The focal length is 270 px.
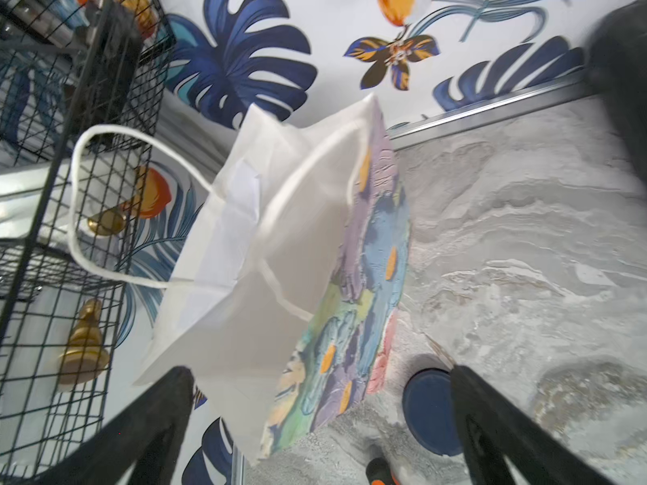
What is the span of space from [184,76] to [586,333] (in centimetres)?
57.6

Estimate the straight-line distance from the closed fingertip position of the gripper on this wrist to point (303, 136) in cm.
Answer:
13.8

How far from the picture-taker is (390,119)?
457 mm

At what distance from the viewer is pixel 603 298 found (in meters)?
0.303

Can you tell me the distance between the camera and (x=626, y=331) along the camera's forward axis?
290mm

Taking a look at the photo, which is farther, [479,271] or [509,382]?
[479,271]

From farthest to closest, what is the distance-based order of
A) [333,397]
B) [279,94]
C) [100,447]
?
[279,94], [333,397], [100,447]

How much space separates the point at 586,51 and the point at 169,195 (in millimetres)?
604

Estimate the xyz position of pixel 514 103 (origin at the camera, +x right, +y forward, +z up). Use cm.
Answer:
(28.7, 40.1, 19.6)

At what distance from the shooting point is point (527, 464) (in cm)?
6.5

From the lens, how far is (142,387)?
12.65 inches

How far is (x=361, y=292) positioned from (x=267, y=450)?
0.114 m

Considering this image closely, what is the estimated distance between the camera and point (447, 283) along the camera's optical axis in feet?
1.205

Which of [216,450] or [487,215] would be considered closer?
[487,215]

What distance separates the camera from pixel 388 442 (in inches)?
13.73

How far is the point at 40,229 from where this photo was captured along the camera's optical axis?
0.399 ft

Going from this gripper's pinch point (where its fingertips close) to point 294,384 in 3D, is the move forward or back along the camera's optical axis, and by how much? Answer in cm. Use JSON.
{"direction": "forward", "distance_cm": 4.7}

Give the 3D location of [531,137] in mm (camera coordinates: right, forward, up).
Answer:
(291, 375, 139)

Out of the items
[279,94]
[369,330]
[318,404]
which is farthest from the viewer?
[279,94]

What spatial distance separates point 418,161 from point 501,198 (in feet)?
0.422

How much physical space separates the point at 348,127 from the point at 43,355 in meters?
0.201

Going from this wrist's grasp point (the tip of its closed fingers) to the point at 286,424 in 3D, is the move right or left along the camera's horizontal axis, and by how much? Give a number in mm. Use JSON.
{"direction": "left", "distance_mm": 19}

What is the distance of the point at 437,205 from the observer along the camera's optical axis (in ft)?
1.313

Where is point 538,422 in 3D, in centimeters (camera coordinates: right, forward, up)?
(22.8, 29.9, -17.9)

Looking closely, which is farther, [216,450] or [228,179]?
[216,450]

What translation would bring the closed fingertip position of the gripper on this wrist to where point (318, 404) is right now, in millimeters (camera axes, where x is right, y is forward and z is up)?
(-3, 89, -55)

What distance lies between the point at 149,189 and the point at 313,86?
27.0cm
